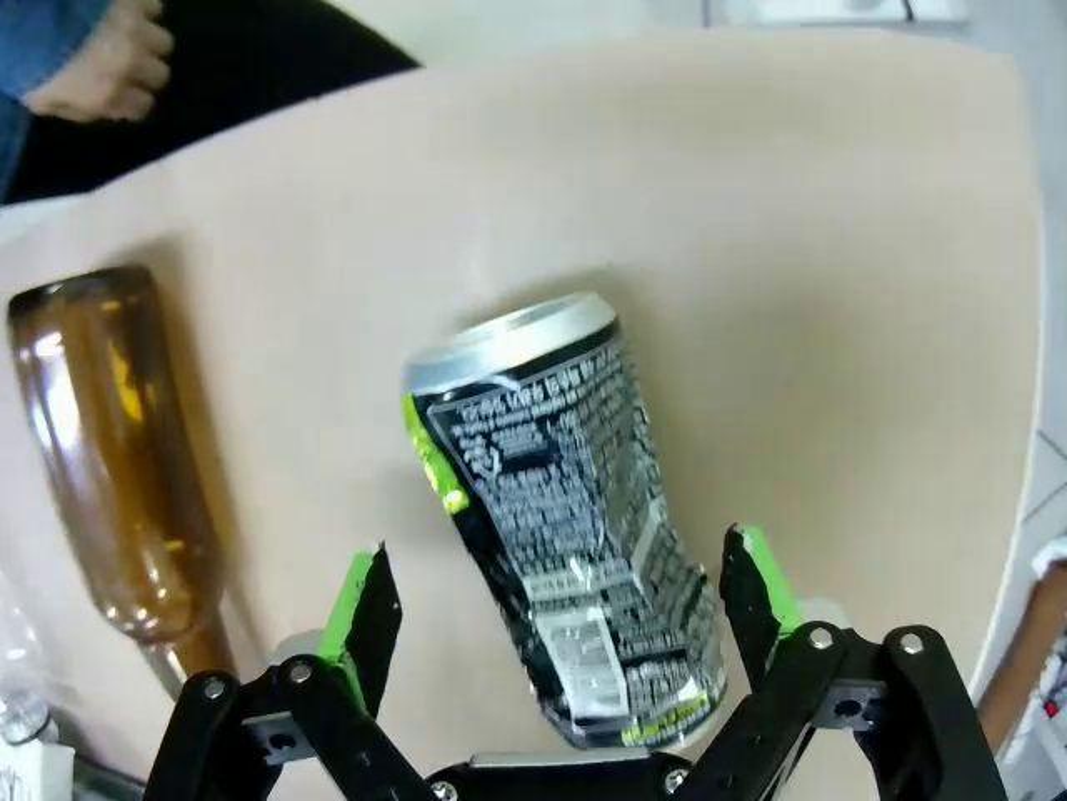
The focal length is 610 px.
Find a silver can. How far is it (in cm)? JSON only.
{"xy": [551, 518], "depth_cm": 12.5}
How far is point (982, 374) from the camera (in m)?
0.139
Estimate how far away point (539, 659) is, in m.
0.140
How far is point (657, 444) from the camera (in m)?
0.162
